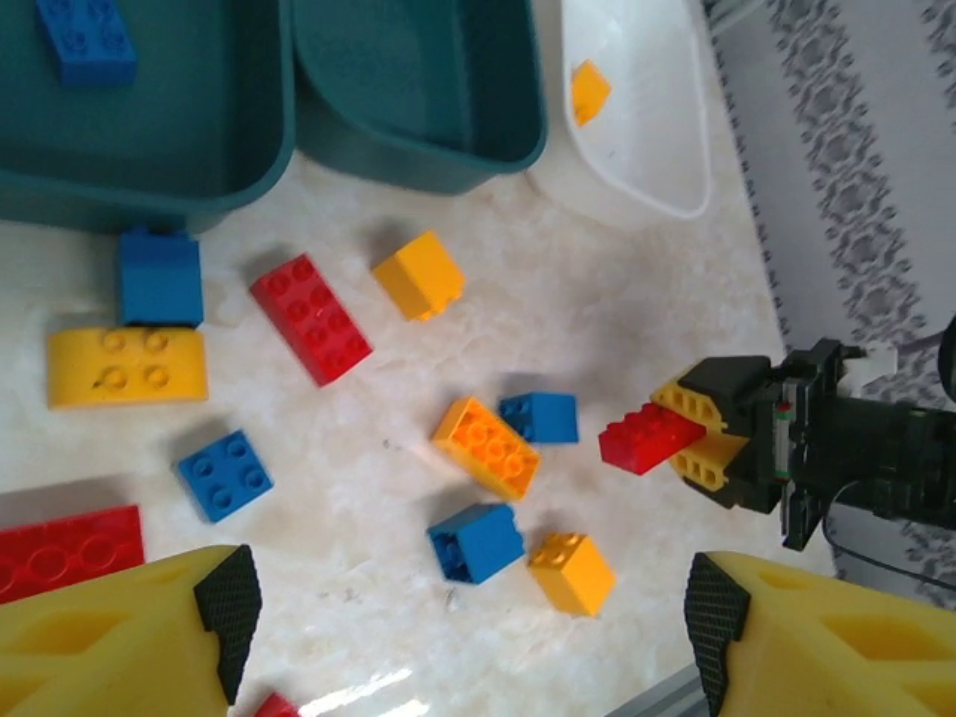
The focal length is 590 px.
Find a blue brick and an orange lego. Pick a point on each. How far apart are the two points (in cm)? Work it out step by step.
Blue brick: at (227, 477), depth ≈ 26.3 cm
Orange lego: at (480, 441), depth ≈ 34.5 cm
Offset in the image plane ≈ 11.5 cm
Depth offset = 34.5 − 26.3 = 8.2 cm
Distance = √(offset in the image plane² + depth offset²) = √(11.5² + 8.2²) = 14.1 cm
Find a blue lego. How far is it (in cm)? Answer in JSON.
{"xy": [84, 33], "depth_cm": 26.0}
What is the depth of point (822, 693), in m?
0.06
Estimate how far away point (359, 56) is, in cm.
37.5
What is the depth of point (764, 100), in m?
0.72
